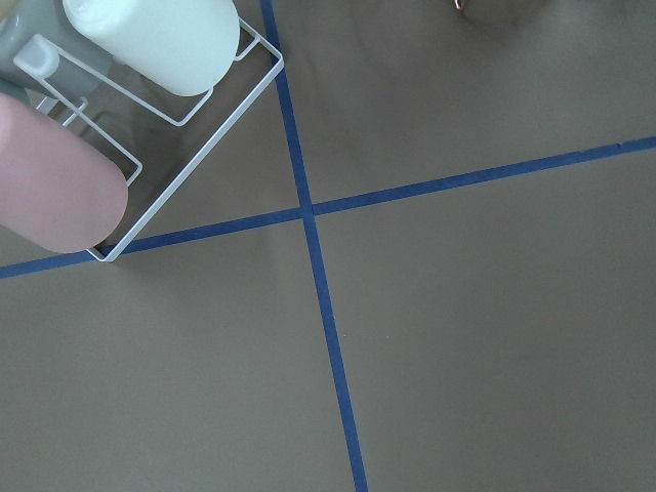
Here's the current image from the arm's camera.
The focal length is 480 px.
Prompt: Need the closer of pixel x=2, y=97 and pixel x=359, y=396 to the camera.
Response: pixel x=2, y=97

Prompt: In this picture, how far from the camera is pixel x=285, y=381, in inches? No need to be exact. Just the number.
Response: 15

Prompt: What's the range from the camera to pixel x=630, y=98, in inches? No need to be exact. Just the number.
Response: 16

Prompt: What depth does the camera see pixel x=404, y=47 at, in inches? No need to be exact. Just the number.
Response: 16

